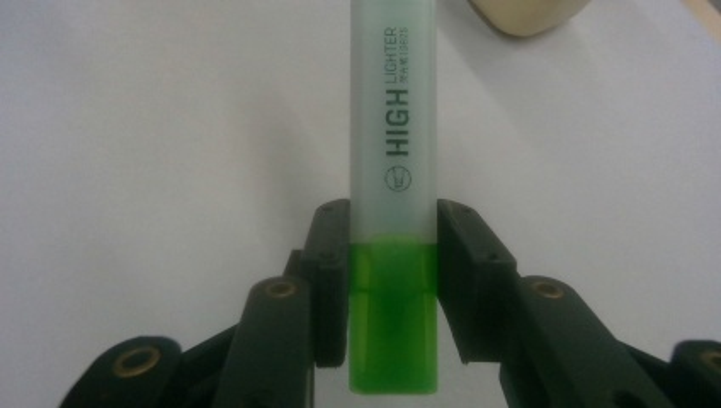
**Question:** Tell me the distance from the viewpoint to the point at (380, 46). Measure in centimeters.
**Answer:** 8.6 cm

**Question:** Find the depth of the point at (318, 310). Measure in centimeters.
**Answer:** 7.0 cm

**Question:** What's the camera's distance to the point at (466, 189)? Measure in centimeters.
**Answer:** 19.2 cm

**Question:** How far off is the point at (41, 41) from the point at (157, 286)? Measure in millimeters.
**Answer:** 128 mm

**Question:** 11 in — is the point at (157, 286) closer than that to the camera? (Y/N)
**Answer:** Y

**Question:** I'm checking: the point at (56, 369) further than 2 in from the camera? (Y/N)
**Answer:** Y

